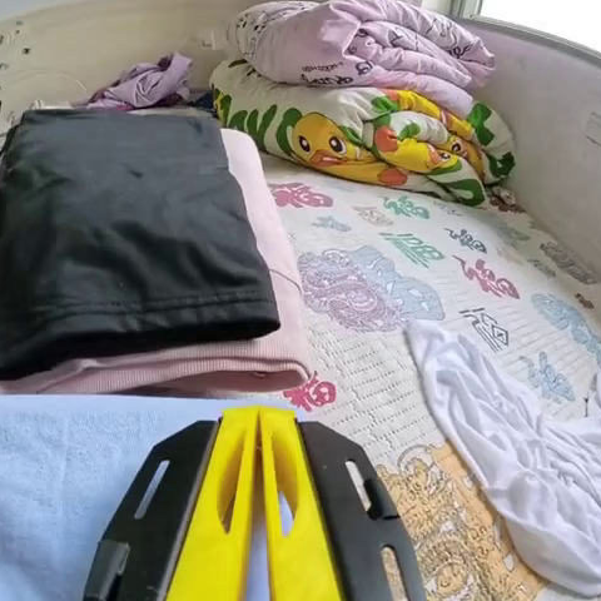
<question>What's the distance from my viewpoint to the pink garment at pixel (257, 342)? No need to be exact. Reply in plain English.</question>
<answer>That's 10 inches.</answer>
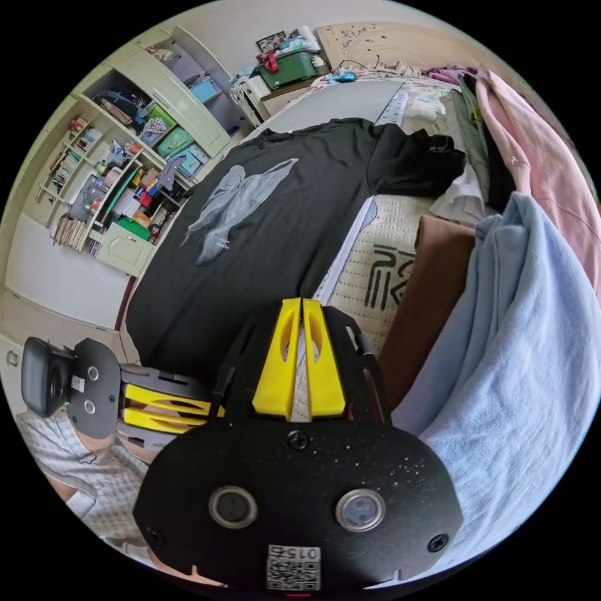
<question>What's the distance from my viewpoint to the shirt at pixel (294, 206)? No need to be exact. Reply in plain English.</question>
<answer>That's 10 inches.</answer>
